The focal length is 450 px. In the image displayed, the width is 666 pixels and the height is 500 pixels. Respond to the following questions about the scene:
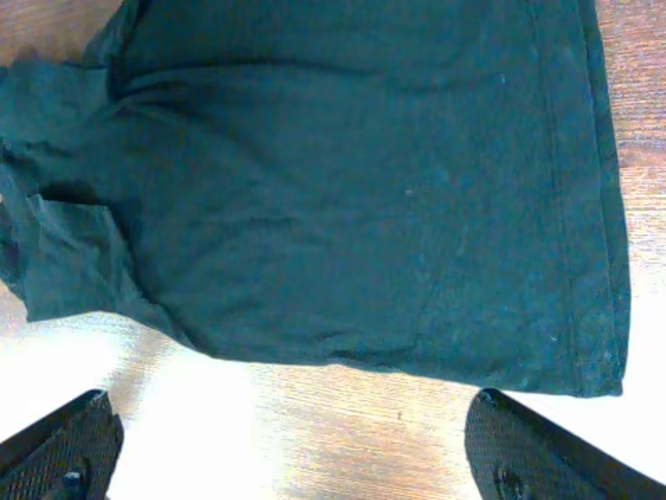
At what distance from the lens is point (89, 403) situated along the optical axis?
8.0cm

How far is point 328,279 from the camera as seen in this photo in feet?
1.119

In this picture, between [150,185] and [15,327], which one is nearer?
[150,185]

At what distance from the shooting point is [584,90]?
28.2cm

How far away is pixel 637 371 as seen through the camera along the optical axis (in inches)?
11.25

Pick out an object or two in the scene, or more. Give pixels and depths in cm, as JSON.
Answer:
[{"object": "shirt", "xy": [335, 181], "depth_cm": 33.4}]

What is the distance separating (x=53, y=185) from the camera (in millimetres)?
416

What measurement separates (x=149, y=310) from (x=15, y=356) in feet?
0.697

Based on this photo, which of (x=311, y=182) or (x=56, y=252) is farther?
(x=56, y=252)

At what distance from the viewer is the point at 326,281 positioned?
342 mm

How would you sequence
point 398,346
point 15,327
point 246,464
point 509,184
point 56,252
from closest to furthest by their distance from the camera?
point 509,184 < point 398,346 < point 246,464 < point 56,252 < point 15,327

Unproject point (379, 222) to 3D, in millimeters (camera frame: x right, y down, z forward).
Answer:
(32, -19, 326)

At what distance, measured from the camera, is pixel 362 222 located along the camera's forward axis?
1.082ft

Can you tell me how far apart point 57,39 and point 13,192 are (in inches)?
6.25

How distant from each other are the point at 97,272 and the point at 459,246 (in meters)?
0.318

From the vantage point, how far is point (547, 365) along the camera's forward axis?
299 millimetres

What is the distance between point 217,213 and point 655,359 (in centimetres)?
31.3

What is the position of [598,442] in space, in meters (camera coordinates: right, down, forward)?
(0.164, 0.120, 0.295)
